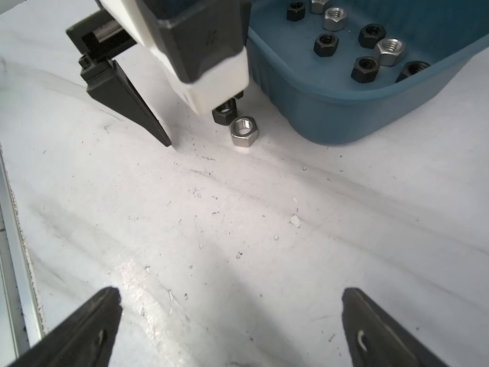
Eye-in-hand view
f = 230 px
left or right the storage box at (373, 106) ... Right.
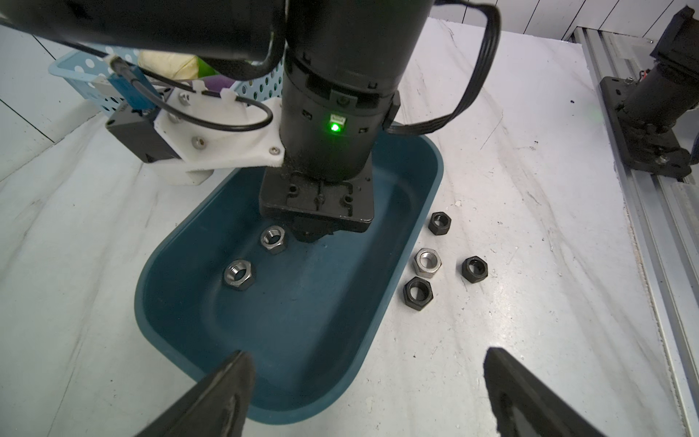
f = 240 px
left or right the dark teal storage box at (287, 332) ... Left.
